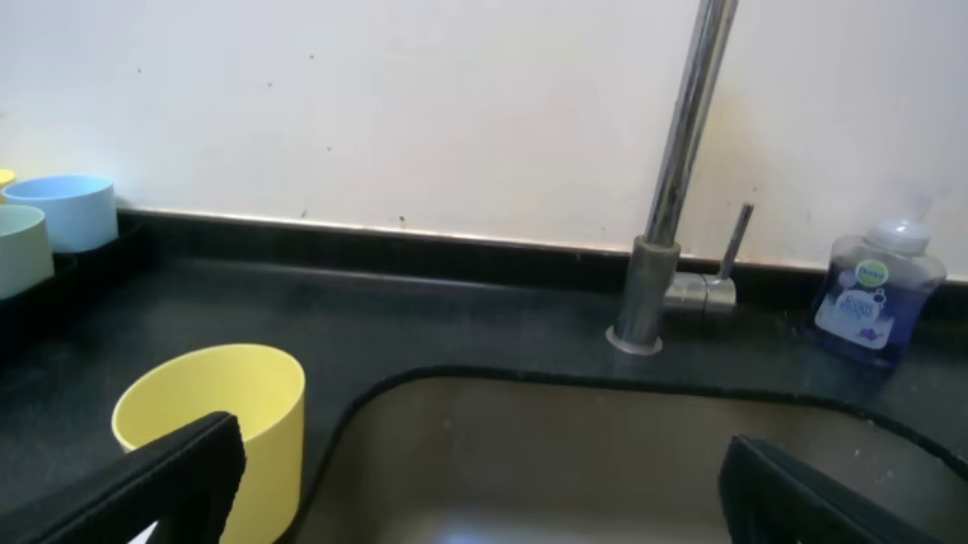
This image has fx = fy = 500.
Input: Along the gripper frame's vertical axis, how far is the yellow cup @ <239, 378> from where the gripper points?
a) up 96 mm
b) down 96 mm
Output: b)
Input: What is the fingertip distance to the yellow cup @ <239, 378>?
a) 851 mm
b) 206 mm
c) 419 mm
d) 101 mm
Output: b)
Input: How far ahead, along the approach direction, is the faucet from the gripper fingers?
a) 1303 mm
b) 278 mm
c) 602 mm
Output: b)
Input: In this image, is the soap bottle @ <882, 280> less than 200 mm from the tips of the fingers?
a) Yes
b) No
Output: b)
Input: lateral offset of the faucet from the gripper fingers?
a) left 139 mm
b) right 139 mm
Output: b)
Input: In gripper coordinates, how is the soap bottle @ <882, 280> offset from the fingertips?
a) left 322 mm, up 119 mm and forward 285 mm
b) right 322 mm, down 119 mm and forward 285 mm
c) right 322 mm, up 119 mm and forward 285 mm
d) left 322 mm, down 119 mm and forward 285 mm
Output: b)
